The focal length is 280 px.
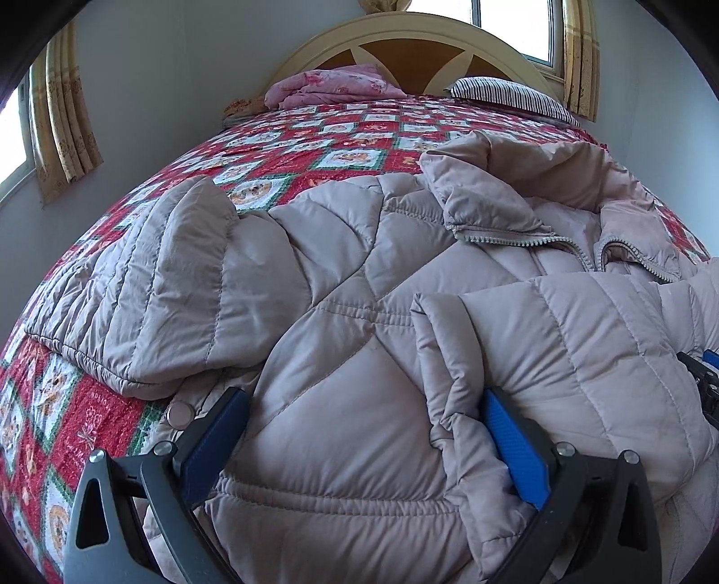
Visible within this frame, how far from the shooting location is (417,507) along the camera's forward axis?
7.5 cm

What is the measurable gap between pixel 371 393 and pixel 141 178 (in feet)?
5.677

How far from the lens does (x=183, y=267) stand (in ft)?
0.402

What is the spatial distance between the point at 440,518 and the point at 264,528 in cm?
6.2

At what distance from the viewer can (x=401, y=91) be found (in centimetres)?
94.8

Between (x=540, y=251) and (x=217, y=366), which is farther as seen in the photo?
(x=540, y=251)

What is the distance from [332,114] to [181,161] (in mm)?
459

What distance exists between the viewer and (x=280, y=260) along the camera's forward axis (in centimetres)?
14.2

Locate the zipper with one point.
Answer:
(579, 251)

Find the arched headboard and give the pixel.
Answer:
[422, 40]

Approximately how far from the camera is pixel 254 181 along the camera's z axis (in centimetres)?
31.5

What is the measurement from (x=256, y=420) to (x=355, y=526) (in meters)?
0.056

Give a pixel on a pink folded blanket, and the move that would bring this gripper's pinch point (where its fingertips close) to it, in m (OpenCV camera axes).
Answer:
(332, 85), offset (-0.118, -0.960, 0.745)

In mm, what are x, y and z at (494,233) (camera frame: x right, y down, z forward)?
(86, -48, 159)

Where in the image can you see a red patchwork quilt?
[112, 404]

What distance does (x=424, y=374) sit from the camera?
0.102 metres

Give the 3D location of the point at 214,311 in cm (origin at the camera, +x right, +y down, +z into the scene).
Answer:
(-6.9, 0.2, 11.8)

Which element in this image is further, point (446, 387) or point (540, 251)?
point (540, 251)

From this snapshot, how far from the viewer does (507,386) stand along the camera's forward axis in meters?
0.096

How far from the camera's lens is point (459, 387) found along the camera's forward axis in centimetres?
9.2

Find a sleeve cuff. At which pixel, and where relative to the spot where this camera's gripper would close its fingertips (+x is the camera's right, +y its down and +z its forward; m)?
(454,359), offset (0.035, -0.016, -0.034)

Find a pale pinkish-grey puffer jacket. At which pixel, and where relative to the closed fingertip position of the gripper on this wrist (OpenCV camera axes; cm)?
(341, 287), offset (-1.0, -4.5, 0.6)

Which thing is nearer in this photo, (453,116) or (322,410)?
(322,410)
